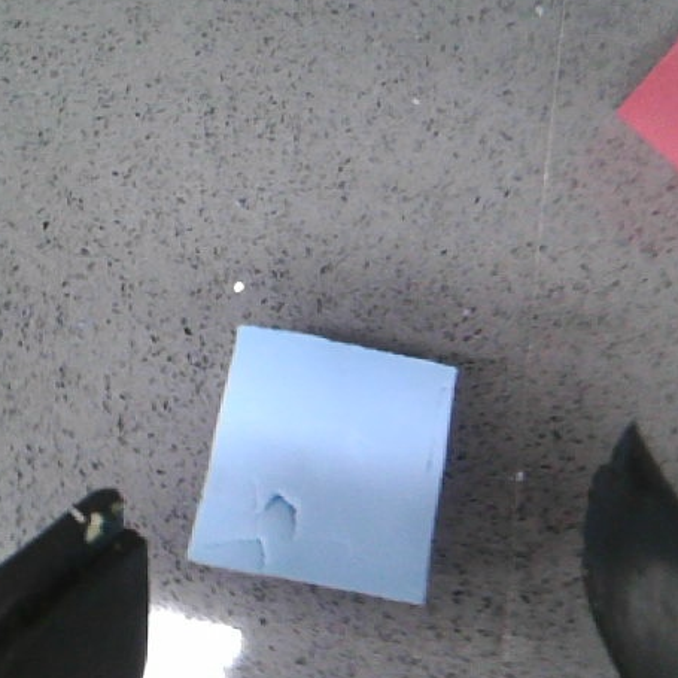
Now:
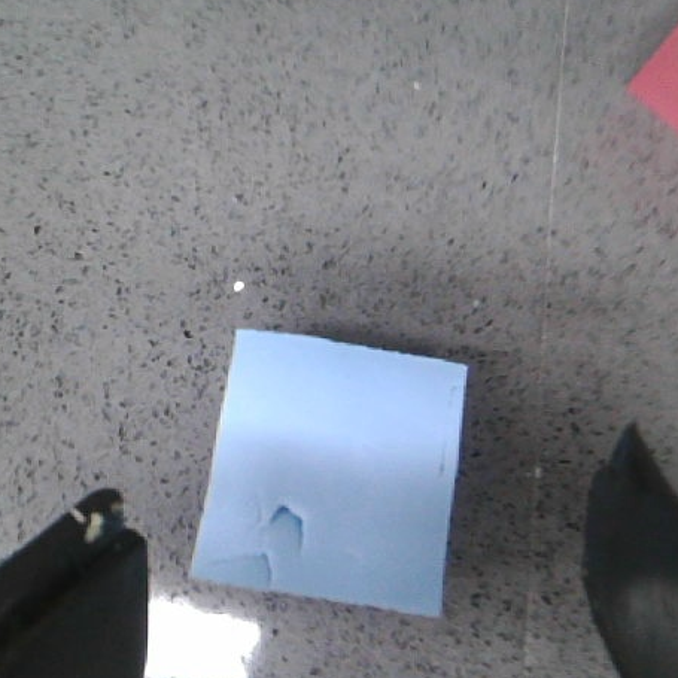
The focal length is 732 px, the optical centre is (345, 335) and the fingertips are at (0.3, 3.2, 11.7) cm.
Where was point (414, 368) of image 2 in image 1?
[406, 369]
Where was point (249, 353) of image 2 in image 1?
[249, 349]
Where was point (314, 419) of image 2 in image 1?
[309, 413]
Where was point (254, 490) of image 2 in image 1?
[250, 479]
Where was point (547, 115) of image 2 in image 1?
[539, 135]
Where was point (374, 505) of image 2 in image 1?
[364, 497]
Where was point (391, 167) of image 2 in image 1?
[389, 179]
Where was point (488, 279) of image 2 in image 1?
[478, 289]
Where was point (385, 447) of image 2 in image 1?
[376, 442]
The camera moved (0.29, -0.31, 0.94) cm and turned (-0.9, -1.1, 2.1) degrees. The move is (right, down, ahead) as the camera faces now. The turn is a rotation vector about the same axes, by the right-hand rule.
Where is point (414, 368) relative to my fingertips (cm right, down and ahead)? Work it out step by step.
Match in image 1: (406, 369)
Lens distortion: small
With the camera's turn undone = (406, 369) rotated by (0.9, 1.1, -2.1) degrees = (421, 355)
Shift in y = 355 - 368 = -13 px
Pixels from centre = 355 - 335 = 20 px
Depth = (focal length × move down - pixels from centre × move ahead) / shift = (732 × (-0.31) - 20 × 0.94) / (-13) = (-226.92 - 18.8) / (-13) = -245.72 / (-13) = 18.9 cm
Right of the camera = (x - centre x) × depth / focal length = (414 - 345) × 18.9 / 732 = 1.8 cm
Down from the camera = (y - centre y) × depth / focal length = (368 - 335) × 18.9 / 732 = 0.9 cm
Offset = (right, down, depth) - fingertips = (1.8, 0.9, 18.9) - (0.3, 3.2, 11.7) = (1.5, -2.3, 7.2) cm
Between the fingers? no
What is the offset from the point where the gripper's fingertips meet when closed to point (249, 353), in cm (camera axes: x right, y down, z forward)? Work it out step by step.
Match in image 1: (249, 349)
Lens distortion: small
With the camera's turn undone = (249, 349) rotated by (0.9, 1.1, -2.1) degrees = (264, 341)
Shift in x = 264 - 249 = 15 px
Pixels from centre = 264 - 345 = -81 px
Depth = (focal length × move right - pixels from centre × move ahead) / shift = (732 × 0.29 - (-81) × 0.94) / 15 = (212.28 - (-76.14)) / 15 = 288.42 / 15 = 19.2 cm
Right of the camera = (x - centre x) × depth / focal length = (249 - 345) × 19.2 / 732 = -2.5 cm
Down from the camera = (y - centre y) × depth / focal length = (353 - 335) × 19.2 / 732 = 0.5 cm
Offset = (right, down, depth) - fingertips = (-2.5, 0.5, 19.2) - (0.3, 3.2, 11.7) = (-2.8, -2.7, 7.5) cm
Between the fingers? no
